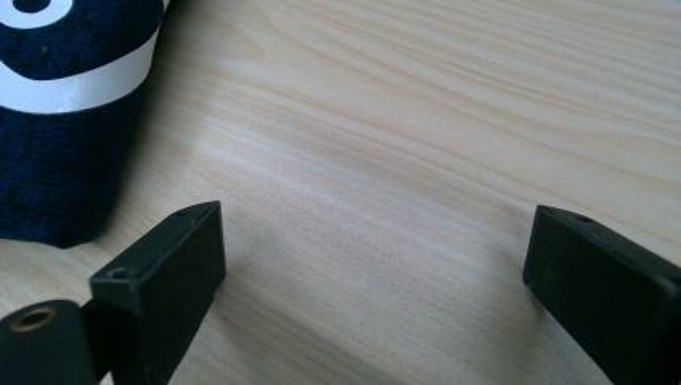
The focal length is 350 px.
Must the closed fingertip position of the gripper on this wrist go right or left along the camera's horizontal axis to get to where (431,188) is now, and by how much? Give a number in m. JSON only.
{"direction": "right", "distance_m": 0.023}

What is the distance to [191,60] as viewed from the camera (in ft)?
0.487

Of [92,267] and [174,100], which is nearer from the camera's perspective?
[92,267]

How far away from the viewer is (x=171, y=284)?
0.065m

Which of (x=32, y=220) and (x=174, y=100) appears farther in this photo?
(x=174, y=100)

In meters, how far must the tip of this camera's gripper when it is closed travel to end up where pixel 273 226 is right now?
0.031

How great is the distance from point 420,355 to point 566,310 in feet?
0.135

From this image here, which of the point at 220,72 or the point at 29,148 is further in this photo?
the point at 220,72

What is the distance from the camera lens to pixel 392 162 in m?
0.126

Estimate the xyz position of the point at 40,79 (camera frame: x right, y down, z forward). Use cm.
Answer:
(-8.8, -3.3, 10.2)

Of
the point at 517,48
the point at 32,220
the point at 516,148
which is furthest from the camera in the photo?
the point at 517,48

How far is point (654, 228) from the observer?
114 millimetres

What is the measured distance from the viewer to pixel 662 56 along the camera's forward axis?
14.5cm

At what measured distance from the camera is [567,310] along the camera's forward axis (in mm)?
75

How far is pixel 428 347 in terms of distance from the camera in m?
0.100

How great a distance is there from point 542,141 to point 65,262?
16.9cm

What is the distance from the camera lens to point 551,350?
0.100 metres

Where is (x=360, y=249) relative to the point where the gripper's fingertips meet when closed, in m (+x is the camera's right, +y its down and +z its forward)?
(-0.002, 0.012, 0.000)

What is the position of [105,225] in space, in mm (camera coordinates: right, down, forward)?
(-79, 11, 117)

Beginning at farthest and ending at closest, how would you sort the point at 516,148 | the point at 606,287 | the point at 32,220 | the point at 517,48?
the point at 517,48, the point at 516,148, the point at 32,220, the point at 606,287

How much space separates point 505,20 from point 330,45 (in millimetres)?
80

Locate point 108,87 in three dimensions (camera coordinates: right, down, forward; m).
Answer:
(-0.074, -0.033, 0.110)

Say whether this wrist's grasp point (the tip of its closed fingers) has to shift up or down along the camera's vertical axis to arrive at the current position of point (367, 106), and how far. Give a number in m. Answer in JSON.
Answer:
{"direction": "up", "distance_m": 0.040}

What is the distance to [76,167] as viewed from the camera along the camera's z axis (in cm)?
10.5

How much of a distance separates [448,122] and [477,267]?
0.055m

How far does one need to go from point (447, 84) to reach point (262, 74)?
76 millimetres

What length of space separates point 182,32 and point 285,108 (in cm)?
6.6
